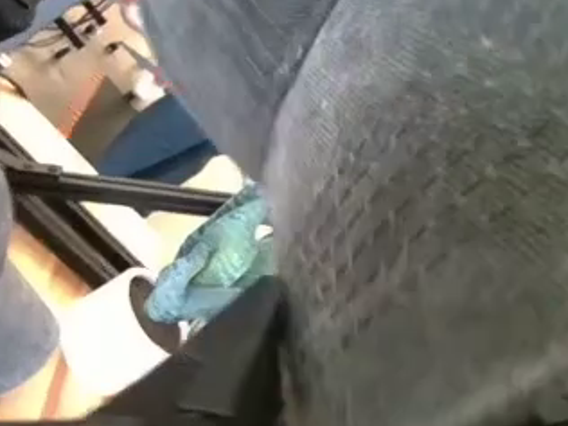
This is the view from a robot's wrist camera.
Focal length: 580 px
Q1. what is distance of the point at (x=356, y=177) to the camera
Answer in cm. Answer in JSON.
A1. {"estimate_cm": 8.5}

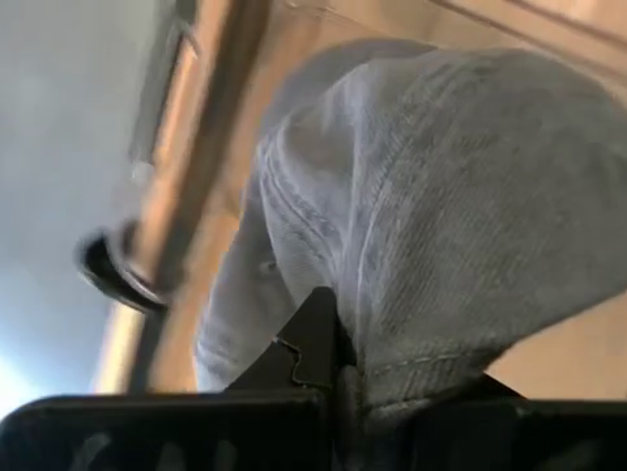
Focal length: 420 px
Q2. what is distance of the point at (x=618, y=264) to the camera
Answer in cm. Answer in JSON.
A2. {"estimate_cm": 6.8}

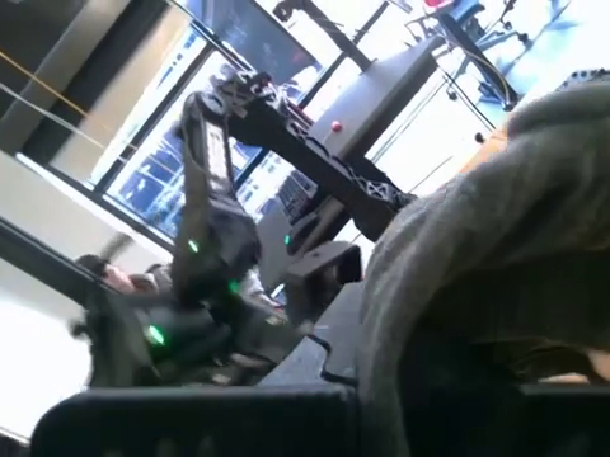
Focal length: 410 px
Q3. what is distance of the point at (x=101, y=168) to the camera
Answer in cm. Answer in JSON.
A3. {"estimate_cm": 328.7}

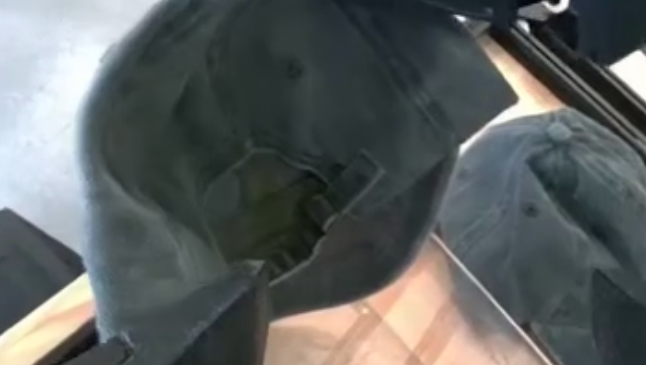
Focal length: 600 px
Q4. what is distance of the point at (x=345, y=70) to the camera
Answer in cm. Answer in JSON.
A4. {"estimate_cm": 27.1}

